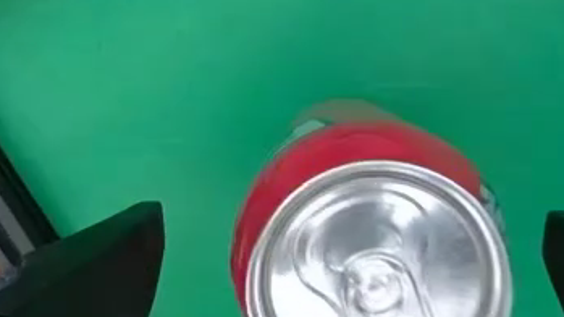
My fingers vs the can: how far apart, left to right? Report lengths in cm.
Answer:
right: 0.4 cm
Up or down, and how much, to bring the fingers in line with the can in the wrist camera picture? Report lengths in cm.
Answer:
down: 0.7 cm
